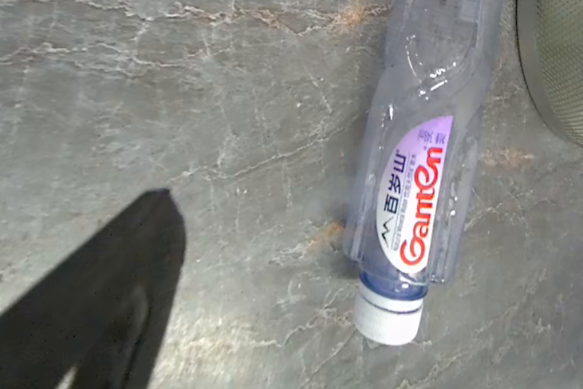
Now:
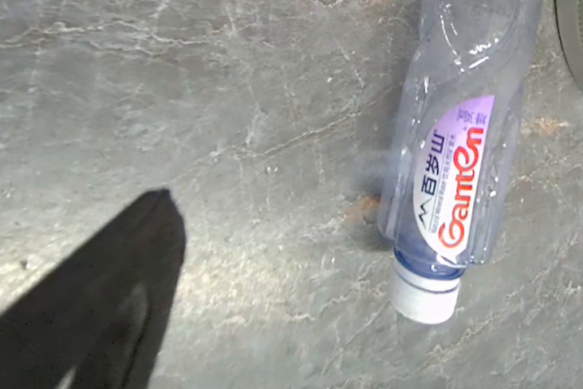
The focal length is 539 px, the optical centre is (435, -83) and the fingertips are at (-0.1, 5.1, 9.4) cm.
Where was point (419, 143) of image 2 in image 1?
[383, 166]
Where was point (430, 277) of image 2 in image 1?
[393, 297]
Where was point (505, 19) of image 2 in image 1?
[463, 46]
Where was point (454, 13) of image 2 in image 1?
[418, 44]
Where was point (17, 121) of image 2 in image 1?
[3, 135]
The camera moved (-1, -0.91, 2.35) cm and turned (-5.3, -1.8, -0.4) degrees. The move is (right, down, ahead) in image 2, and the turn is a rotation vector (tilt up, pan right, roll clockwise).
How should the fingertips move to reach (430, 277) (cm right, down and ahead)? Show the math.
Match in image 1: (393, 297)
Lens distortion: small
Without the rotation = (393, 297) rotated by (5.3, 1.8, 0.4) degrees = (410, 226)
Parallax in y = 226 - 277 = -51 px
Pixels from centre = 226 - (-83) = 309 px
Depth = (focal length * move down - pixels from centre * move ahead) / parallax = (539 * (-0.91) - 309 * 2.35) / (-51) = (-490.49 - 726.15) / (-51) = -1216.64 / (-51) = 23.9 cm
Right of the camera ~ -0.3 cm
Down from the camera ~ 14.9 cm
From the fingertips = (right, down, depth) - fingertips = (-0.3, 14.9, 23.9) - (-0.1, 5.1, 9.4) = (-0.2, 9.8, 14.5) cm
Between the fingers? no
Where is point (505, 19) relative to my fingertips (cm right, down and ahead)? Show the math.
Match in image 1: (463, 46)
Lens distortion: small
Without the rotation = (463, 46) rotated by (5.3, 1.8, 0.4) degrees = (479, -5)
Parallax in x = 479 - 505 = -26 px
Pixels from centre = 479 - 435 = 44 px
Depth = (focal length * move right - pixels from centre * move ahead) / parallax = (539 * (-1) - 44 * 2.35) / (-26) = (-539 - 103.4) / (-26) = -642.4 / (-26) = 24.7 cm
Right of the camera ~ 3.2 cm
Down from the camera ~ 4.4 cm
From the fingertips = (right, down, depth) - fingertips = (3.2, 4.4, 24.7) - (-0.1, 5.1, 9.4) = (3.3, -0.7, 15.3) cm
Between the fingers? no
